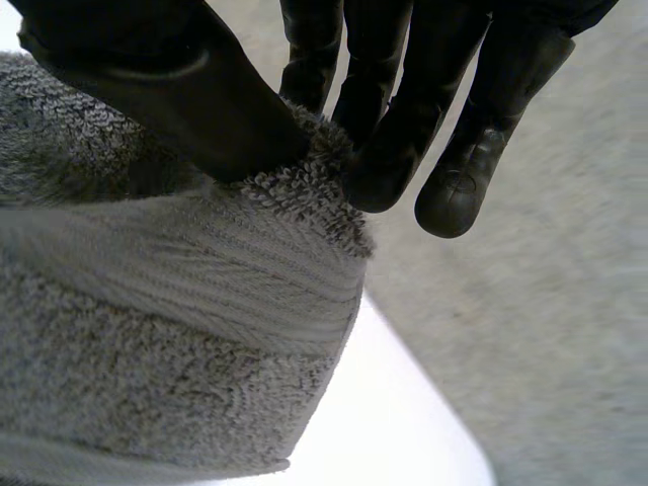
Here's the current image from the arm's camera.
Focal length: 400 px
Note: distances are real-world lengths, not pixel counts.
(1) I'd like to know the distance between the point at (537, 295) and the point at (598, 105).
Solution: 274 millimetres
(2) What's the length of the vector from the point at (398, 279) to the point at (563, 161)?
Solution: 301 millimetres
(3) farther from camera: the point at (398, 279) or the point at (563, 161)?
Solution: the point at (398, 279)
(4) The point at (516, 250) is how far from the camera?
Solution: 595 millimetres
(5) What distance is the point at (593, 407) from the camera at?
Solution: 582 millimetres
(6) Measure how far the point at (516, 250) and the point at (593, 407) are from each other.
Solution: 256 millimetres
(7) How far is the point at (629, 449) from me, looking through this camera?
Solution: 571 millimetres
